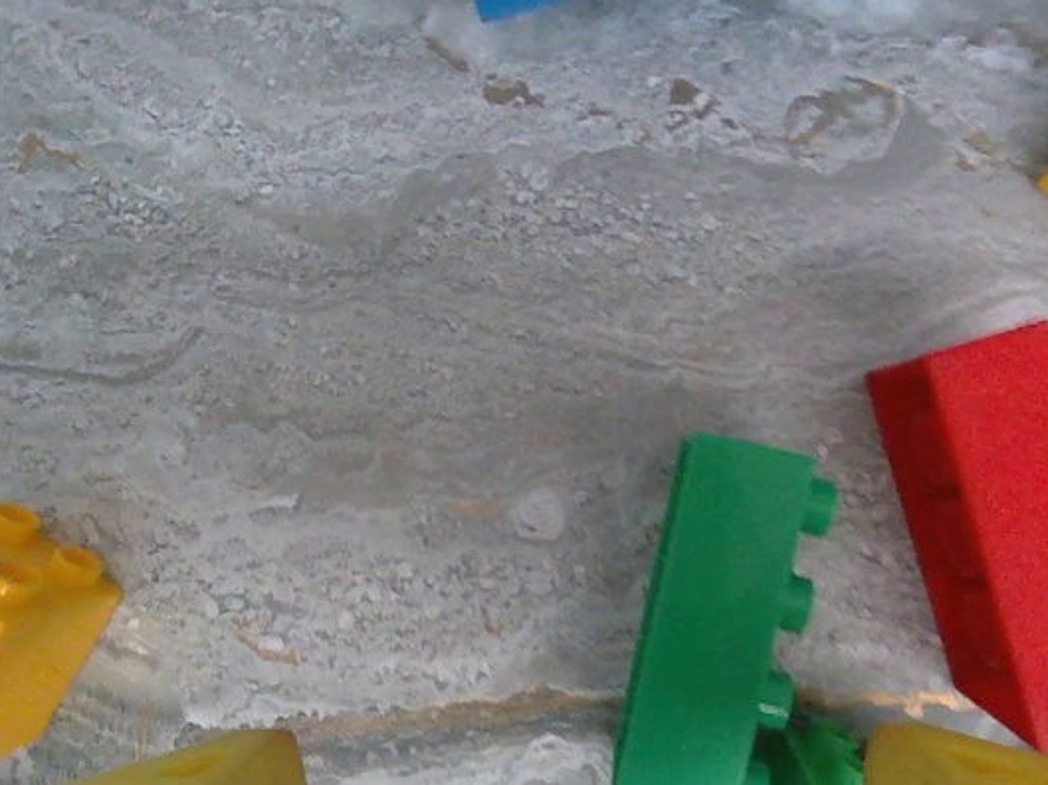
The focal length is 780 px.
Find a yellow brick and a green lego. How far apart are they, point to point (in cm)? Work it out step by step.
Yellow brick: pixel (18, 605), depth ~ 13.6 cm
Green lego: pixel (706, 684), depth ~ 12.2 cm
Gap in the image plane ~ 11.9 cm
Depth gap = 13.6 - 12.2 = 1.4 cm
Straight-line distance = sqrt(gap in the image plane**2 + depth gap**2) = sqrt(11.9**2 + 1.4**2) = 12.0 cm
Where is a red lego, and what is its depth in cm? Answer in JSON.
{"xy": [1027, 569], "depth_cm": 11.6}
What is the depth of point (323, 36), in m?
0.153
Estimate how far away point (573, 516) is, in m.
0.153
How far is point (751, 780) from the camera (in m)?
0.126
